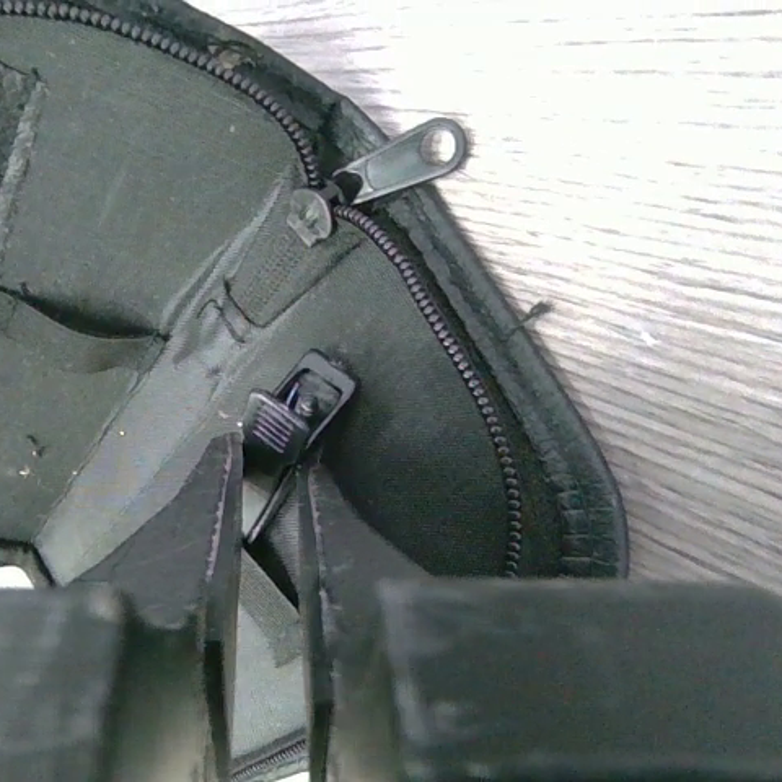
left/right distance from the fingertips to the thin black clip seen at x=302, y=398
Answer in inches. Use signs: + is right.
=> 0.2
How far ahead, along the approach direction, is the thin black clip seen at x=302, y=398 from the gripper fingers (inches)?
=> 0.4
